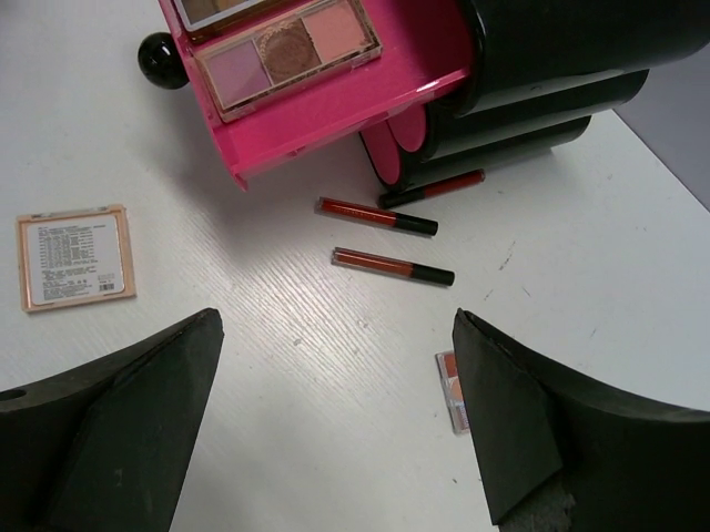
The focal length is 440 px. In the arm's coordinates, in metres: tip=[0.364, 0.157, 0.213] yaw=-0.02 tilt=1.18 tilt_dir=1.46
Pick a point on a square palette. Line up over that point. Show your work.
Square palette: pixel (322, 38)
Going straight down, the gripper lands at: (288, 362)
Offset right in the image ~ -0.002 m
Offset up in the image ~ 0.181 m
Image right, in the arm's axes = (cos(yaw), sin(yaw)) = (cos(-0.02), sin(-0.02)) = (1.000, -0.020)
Image up, in the arm's axes = (-sin(yaw), cos(yaw)) = (0.020, 1.000)
Move = offset right * image right + offset up * image up = -0.002 * (1.000, -0.020) + 0.181 * (0.020, 1.000) = (0.002, 0.181) m
New position = tip + move = (0.364, 0.157) + (0.002, 0.181) = (0.366, 0.338) m
Length of the move = sqrt(0.002**2 + 0.181**2) = 0.181 m
Already lined up (within 0.02 m)? 0.181 >= 0.02, so no
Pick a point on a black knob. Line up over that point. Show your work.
Black knob: pixel (159, 58)
Going straight down, the gripper lands at: (288, 362)
Offset right in the image ~ -0.092 m
Offset up in the image ~ 0.156 m
Image right, in the arm's axes = (cos(yaw), sin(yaw)) = (cos(-0.02), sin(-0.02)) = (1.000, -0.020)
Image up, in the arm's axes = (-sin(yaw), cos(yaw)) = (0.020, 1.000)
Move = offset right * image right + offset up * image up = -0.092 * (1.000, -0.020) + 0.156 * (0.020, 1.000) = (-0.089, 0.158) m
New position = tip + move = (0.364, 0.157) + (-0.089, 0.158) = (0.275, 0.315) m
Length of the move = sqrt((-0.089)**2 + 0.158**2) = 0.181 m
Already lined up (within 0.02 m)? 0.181 >= 0.02, so no
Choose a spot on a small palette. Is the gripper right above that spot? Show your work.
Small palette: pixel (445, 359)
Going straight down, the gripper lands at: (288, 362)
Offset right in the image ~ 0.127 m
Offset up in the image ~ 0.006 m
Image right, in the arm's axes = (cos(yaw), sin(yaw)) = (cos(-0.02), sin(-0.02)) = (1.000, -0.020)
Image up, in the arm's axes = (-sin(yaw), cos(yaw)) = (0.020, 1.000)
Move = offset right * image right + offset up * image up = 0.127 * (1.000, -0.020) + 0.006 * (0.020, 1.000) = (0.127, 0.003) m
New position = tip + move = (0.364, 0.157) + (0.127, 0.003) = (0.491, 0.160) m
Length of the move = sqrt(0.127**2 + 0.003**2) = 0.127 m
Lined up (within 0.02 m)? 0.127 >= 0.02, so no
